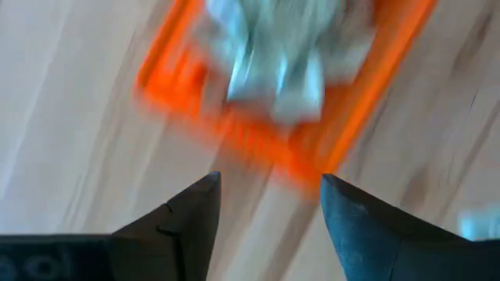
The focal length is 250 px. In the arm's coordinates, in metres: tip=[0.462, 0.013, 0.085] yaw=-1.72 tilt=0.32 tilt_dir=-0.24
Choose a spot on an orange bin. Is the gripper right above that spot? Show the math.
Orange bin: pixel (306, 153)
Spot straight below the gripper: (262, 166)
Error right in the picture ≈ 0.025 m
Error up in the picture ≈ 0.011 m
Picture right, in the arm's axes = (cos(yaw), sin(yaw)) = (cos(-1.72), sin(-1.72)) = (-0.149, -0.989)
Picture up, in the arm's axes = (-sin(yaw), cos(yaw)) = (0.989, -0.149)
Move = error right × picture right + error up × picture up = 0.025 × (-0.149, -0.989) + 0.011 × (0.989, -0.149) = (0.007, -0.026) m
Target = tip + move = (0.462, 0.013) + (0.007, -0.026) = (0.469, -0.013) m
Length of the move = √(0.007² + (-0.026)²) = 0.027 m
Lined up (within 0.02 m)? 0.027 ≥ 0.02, so no
